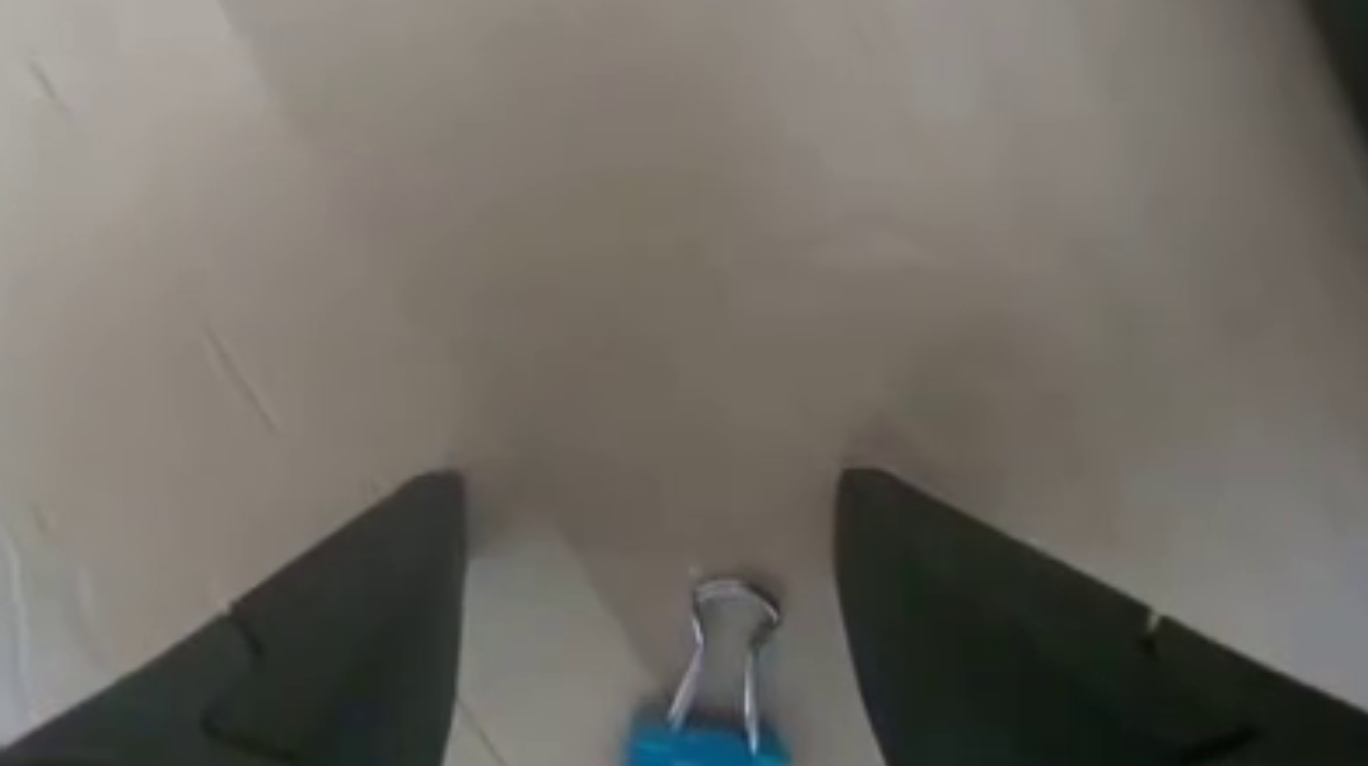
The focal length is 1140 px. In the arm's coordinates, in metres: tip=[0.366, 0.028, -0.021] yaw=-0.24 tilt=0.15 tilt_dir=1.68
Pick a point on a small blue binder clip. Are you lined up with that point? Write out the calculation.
Small blue binder clip: at (701, 750)
Spot straight below the gripper: (667, 542)
Gap right in the image: about 0.003 m
Gap up in the image: about -0.018 m
Image right, in the arm's axes = (cos(yaw), sin(yaw)) = (cos(-0.24), sin(-0.24)) = (0.971, -0.238)
Image up, in the arm's axes = (-sin(yaw), cos(yaw)) = (0.238, 0.971)
Move = gap right * image right + gap up * image up = 0.003 * (0.971, -0.238) + (-0.018) * (0.238, 0.971) = (-0.001, -0.018) m
Target = tip + move = (0.366, 0.028) + (-0.001, -0.018) = (0.365, 0.010) m
Length of the move = sqrt((-0.001)^2 + (-0.018)^2) = 0.018 m
Lined up (within 0.02 m)? 0.018 < 0.02, so yes
